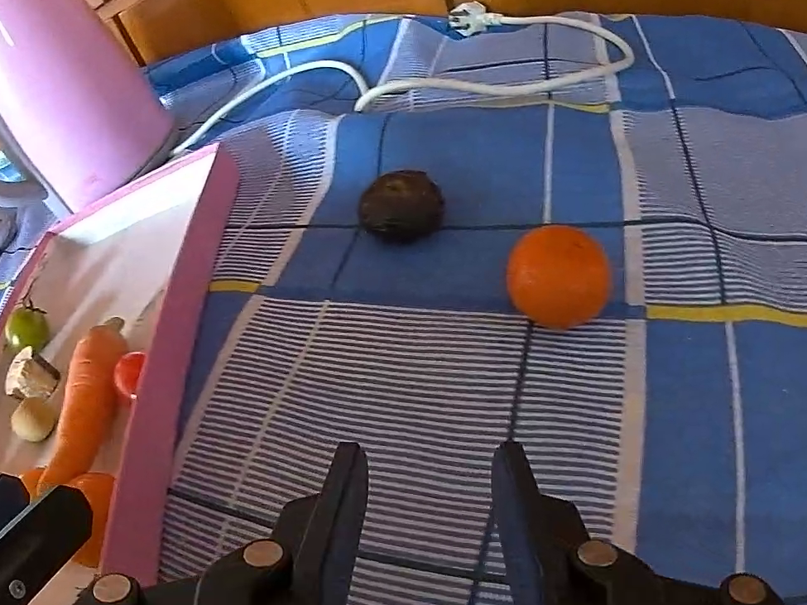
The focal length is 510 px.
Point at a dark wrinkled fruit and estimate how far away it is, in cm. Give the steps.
Location: (400, 207)
Edges: (358, 206), (444, 206)
Apparent size = 444 - 358 = 86 px
Actual size ≈ 4.0 cm
Depth = focal length * actual size / apparent size = 510 * 4.0 / 86 = 23.7 cm
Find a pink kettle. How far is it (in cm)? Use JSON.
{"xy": [60, 95], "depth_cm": 28.8}
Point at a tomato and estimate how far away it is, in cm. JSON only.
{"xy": [129, 368], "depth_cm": 19.4}
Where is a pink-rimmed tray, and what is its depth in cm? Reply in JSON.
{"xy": [138, 252], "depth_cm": 29.6}
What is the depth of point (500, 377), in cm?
18.2
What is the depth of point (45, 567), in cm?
9.3
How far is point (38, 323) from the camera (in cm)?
26.0
